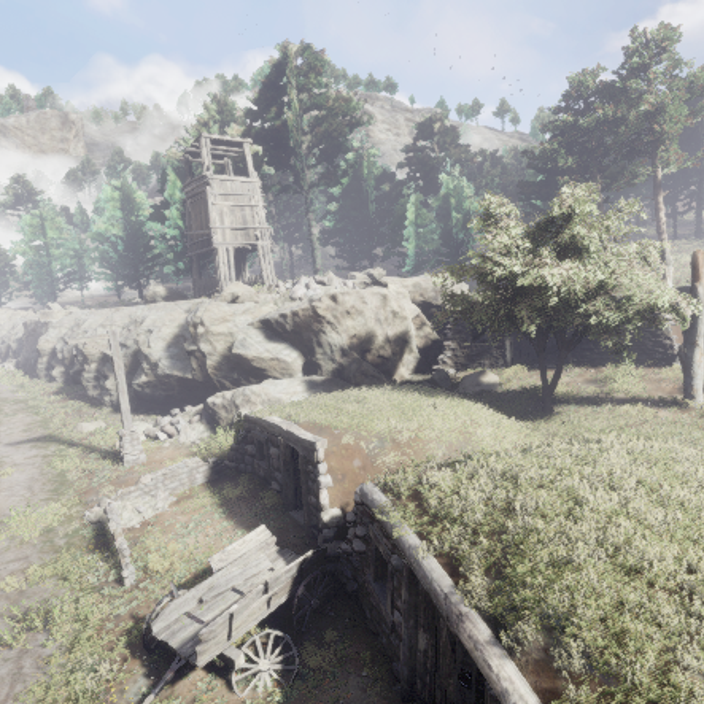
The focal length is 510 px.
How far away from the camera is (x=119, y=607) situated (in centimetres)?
1182

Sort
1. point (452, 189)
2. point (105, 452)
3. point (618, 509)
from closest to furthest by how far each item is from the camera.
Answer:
point (618, 509) → point (105, 452) → point (452, 189)

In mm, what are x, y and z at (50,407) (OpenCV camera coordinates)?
(-14832, 2647, 27093)

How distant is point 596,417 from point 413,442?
6267 millimetres

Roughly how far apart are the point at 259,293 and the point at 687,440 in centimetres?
1928

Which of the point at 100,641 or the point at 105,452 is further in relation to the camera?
the point at 105,452

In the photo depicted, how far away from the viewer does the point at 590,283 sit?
14.1 m

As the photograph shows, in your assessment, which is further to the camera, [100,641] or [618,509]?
[100,641]

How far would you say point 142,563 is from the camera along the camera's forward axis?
13.3 metres

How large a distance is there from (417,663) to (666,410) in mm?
11419

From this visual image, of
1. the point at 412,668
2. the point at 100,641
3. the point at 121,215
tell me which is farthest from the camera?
the point at 121,215

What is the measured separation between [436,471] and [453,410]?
561 centimetres

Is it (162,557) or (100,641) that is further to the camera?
(162,557)

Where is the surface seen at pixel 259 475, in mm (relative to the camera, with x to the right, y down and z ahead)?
(-2780, 3802, 16444)

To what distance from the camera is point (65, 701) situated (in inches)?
379

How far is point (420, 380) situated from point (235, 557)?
1322 centimetres

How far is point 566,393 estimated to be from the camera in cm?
1799

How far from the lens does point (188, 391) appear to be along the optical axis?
23.6m

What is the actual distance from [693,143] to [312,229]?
127 ft

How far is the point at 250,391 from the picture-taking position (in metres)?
20.7

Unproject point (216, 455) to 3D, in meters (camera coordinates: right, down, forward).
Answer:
(-4.74, 3.64, 19.08)

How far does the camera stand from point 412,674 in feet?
28.3

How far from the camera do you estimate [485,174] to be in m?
38.4
